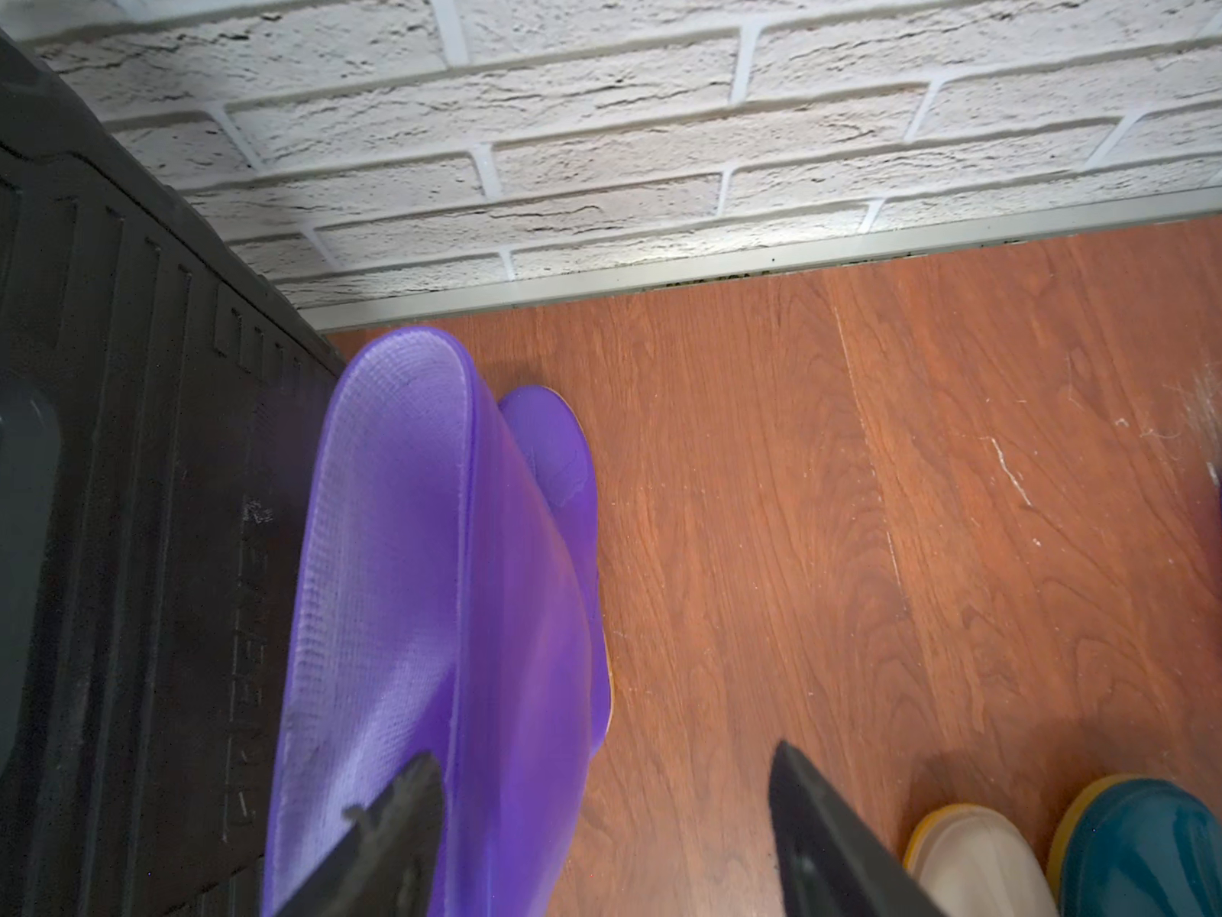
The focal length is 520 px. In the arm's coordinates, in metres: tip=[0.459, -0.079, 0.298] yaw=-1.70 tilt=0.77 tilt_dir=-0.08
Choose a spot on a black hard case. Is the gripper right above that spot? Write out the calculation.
Black hard case: at (47, 476)
Where the gripper would land: (629, 674)
Gap right in the image ≈ -0.192 m
Gap up in the image ≈ 0.071 m
Image right, in the arm's axes = (cos(yaw), sin(yaw)) = (cos(-1.70), sin(-1.70)) = (-0.129, -0.992)
Image up, in the arm's axes = (-sin(yaw), cos(yaw)) = (0.992, -0.129)
Move = gap right · image right + gap up · image up = -0.192 · (-0.129, -0.992) + 0.071 · (0.992, -0.129) = (0.095, 0.181) m
New position = tip + move = (0.459, -0.079) + (0.095, 0.181) = (0.554, 0.102) m
Length of the move = √(0.095² + 0.181²) = 0.204 m
Lined up (within 0.02 m)? 0.204 ≥ 0.02, so no
